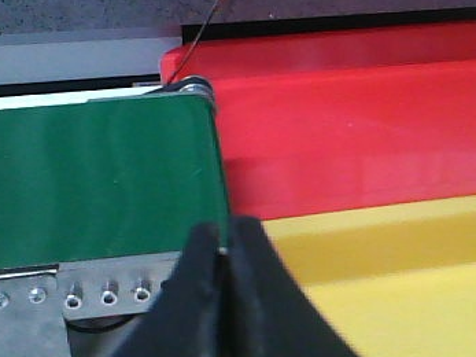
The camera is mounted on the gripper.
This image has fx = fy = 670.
Prompt: Which way should the wrist camera pan, left or right, to bring the red tray @ <401, 118> to the middle of the image?
(1) left
(2) right
Response: (2)

Prompt: Is it false that the yellow tray @ <472, 324> sits right of the photo's centre?
(1) no
(2) yes
Response: (1)

Prompt: Swinging the camera to the right, is the red tray @ <401, 118> lost from view later or earlier than the middle of the current shot?
(1) earlier
(2) later
Response: (2)

